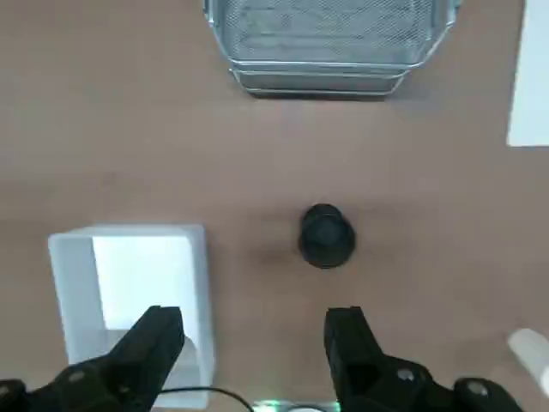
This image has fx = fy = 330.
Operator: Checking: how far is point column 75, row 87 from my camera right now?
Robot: about 58.2 centimetres
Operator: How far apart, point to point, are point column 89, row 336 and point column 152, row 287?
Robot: about 14.5 centimetres
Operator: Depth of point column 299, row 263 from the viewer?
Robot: about 62.1 centimetres
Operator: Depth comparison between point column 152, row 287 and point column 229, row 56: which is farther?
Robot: point column 152, row 287
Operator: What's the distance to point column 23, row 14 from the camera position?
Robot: about 56.3 centimetres
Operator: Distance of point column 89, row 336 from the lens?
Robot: about 62.7 centimetres
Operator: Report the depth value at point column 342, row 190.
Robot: about 58.9 centimetres
